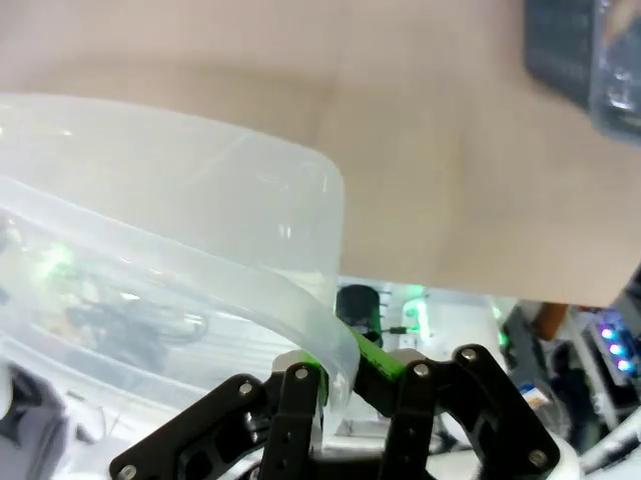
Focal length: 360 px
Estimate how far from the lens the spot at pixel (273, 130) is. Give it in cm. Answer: 31.6 centimeters
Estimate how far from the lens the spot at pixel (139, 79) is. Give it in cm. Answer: 28.9 centimeters
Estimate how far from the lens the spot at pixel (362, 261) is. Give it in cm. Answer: 40.1 centimeters
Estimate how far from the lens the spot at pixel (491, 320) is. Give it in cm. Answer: 55.2 centimeters
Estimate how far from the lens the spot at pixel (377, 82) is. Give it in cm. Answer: 28.6 centimeters
